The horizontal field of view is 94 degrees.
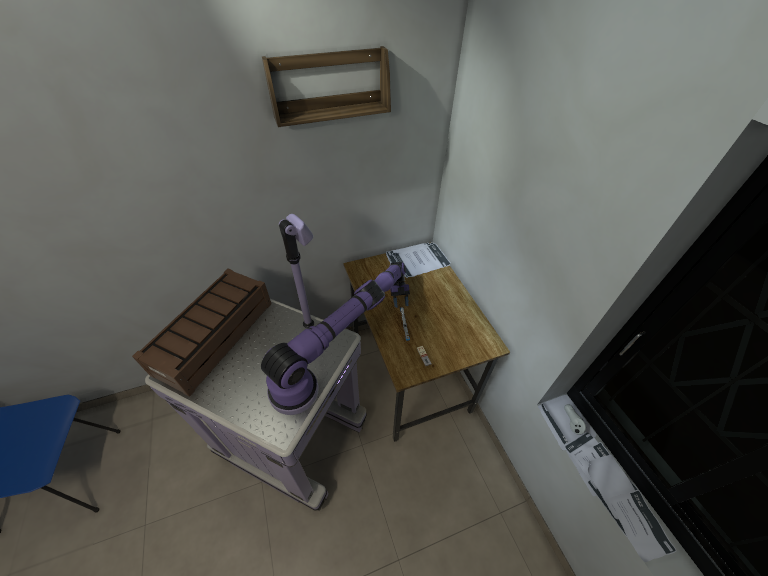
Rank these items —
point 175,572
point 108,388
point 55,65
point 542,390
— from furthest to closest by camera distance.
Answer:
point 108,388 > point 175,572 > point 542,390 > point 55,65

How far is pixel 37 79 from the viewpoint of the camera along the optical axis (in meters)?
1.166

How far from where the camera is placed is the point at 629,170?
3.242 feet

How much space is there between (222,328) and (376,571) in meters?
1.430

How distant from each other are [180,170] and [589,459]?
2108mm

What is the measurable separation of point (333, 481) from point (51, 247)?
5.870 ft

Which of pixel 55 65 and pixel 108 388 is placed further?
pixel 108 388

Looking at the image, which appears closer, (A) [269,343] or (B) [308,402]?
(B) [308,402]

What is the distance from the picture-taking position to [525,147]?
134.4 cm

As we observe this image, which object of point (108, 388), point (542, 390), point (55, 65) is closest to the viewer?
point (55, 65)

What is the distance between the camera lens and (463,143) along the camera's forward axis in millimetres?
1732

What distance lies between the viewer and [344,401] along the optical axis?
206.8 centimetres

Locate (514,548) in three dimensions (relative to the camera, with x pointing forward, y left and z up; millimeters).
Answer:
(1864, -674, -1346)

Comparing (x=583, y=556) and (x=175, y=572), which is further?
(x=175, y=572)

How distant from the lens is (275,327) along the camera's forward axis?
1.620 meters

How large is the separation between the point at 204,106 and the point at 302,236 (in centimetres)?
67.2

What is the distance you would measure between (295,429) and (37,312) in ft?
4.818

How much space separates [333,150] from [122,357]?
1.739m

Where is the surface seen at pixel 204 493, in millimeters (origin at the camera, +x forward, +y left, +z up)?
(2012, 1001, -1146)

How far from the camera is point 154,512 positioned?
194.7 cm

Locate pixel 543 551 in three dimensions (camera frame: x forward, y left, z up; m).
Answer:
(1.858, -0.821, -1.357)

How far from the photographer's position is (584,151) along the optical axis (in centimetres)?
110.8

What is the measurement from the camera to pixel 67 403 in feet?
6.119
